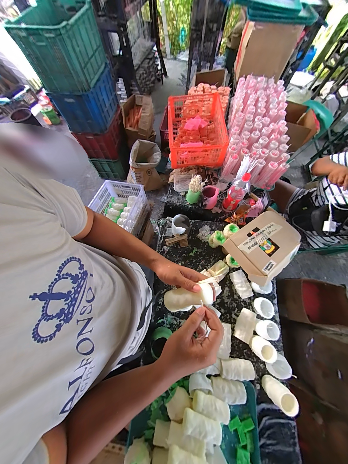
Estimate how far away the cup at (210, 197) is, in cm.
81.8
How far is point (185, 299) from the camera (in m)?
0.331
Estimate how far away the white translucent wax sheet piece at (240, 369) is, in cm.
57.4
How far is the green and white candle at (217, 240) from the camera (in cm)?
75.4
